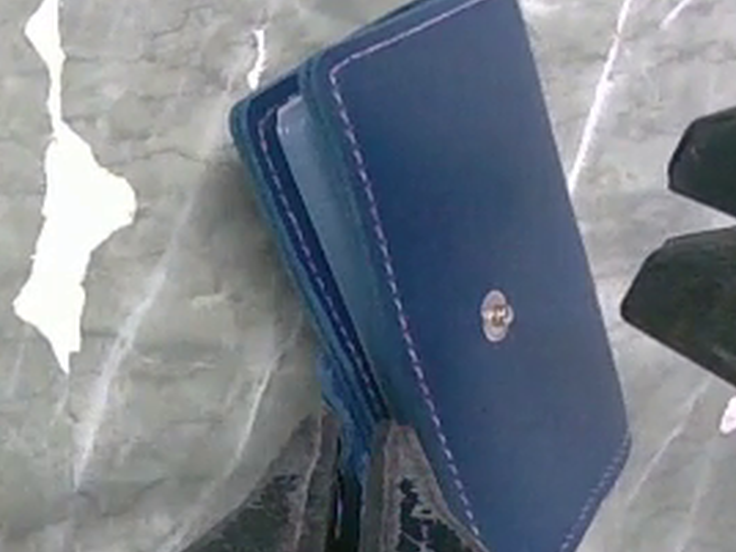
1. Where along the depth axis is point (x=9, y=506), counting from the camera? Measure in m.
0.179 m
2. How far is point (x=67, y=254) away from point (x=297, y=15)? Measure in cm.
6.0 cm
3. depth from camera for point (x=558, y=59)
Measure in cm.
23.0 cm
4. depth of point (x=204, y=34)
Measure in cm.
18.9 cm
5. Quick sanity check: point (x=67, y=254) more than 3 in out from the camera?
yes
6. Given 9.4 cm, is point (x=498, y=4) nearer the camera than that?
no
